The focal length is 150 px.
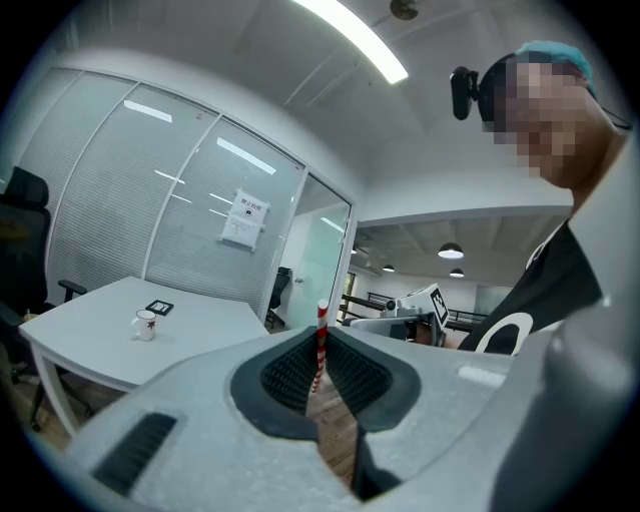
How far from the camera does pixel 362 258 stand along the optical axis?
521.6cm

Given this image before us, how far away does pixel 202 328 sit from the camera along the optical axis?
585 millimetres

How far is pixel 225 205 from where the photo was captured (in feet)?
3.835

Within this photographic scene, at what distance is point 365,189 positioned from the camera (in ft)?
7.904

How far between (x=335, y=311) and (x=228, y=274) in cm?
144.5

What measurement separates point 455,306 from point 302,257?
5.581 metres

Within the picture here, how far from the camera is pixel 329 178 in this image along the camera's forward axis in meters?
1.890

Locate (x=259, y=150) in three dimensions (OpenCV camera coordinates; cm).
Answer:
(-62.0, -108.2, 130.7)

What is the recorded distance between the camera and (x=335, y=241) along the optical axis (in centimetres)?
222.9

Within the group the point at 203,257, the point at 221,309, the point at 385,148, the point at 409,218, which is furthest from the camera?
the point at 385,148

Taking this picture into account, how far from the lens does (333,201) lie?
83.79 inches

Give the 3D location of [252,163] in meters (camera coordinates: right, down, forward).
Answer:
(-0.663, -0.908, 1.281)

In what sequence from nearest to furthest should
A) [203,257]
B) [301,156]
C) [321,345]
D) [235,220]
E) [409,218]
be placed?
[321,345]
[203,257]
[235,220]
[301,156]
[409,218]

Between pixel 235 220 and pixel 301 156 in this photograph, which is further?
pixel 301 156

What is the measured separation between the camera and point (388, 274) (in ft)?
19.360

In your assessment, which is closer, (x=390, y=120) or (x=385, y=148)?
(x=390, y=120)

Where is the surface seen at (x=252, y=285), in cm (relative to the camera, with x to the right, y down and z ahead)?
(-64.3, 28.0, 136.8)

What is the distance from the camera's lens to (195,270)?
104.2cm

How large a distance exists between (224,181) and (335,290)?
1.794 m

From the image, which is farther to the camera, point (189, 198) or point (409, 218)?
point (409, 218)

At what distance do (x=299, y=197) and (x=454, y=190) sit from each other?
1799 millimetres

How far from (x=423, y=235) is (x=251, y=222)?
176.29 inches

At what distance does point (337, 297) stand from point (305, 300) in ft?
1.839
